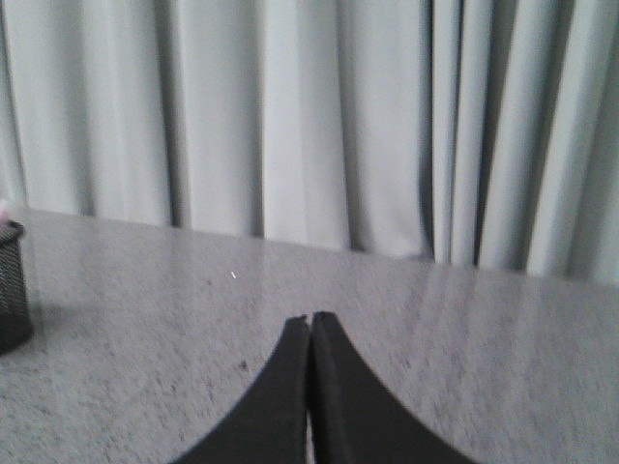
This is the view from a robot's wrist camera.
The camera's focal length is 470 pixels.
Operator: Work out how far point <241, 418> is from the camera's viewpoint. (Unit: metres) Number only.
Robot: 0.072
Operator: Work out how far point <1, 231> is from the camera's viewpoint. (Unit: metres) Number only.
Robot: 0.413
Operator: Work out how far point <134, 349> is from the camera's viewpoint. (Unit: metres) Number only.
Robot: 0.398
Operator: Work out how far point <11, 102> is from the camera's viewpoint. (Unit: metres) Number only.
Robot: 0.771
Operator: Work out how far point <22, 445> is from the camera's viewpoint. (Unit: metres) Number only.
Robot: 0.293
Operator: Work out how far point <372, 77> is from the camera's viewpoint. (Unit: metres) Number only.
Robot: 0.622
